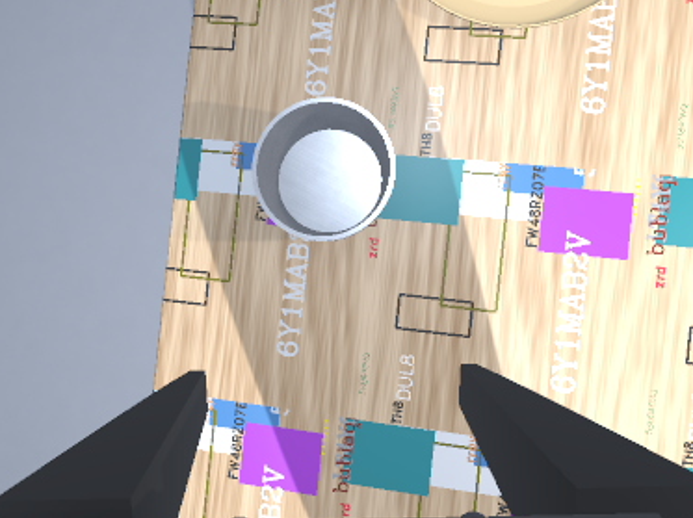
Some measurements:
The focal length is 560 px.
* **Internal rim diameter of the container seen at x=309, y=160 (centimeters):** 9.5
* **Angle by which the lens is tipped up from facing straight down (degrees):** 4
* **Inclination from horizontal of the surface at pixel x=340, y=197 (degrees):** 0
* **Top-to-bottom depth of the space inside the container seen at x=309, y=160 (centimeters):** 5.4
